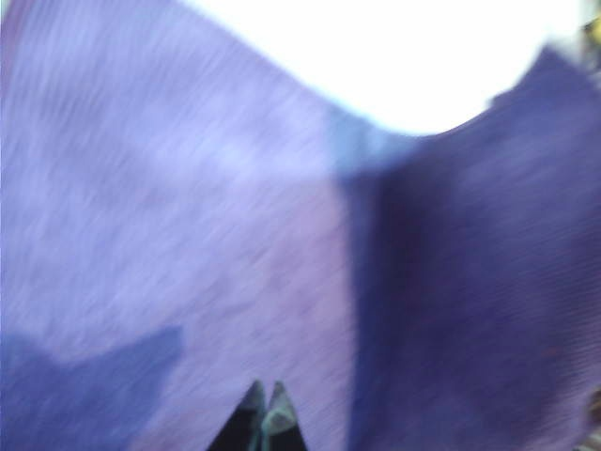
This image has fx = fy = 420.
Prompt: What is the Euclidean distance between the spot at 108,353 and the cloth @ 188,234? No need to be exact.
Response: Approx. 0.04 metres

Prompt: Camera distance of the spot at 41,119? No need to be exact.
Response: Approx. 0.11 metres

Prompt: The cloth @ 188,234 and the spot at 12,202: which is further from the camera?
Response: The cloth @ 188,234

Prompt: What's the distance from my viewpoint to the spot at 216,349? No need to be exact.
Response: Approx. 0.15 metres

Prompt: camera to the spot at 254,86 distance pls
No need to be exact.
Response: Approx. 0.16 metres

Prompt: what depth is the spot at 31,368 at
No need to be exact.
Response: Approx. 0.11 metres

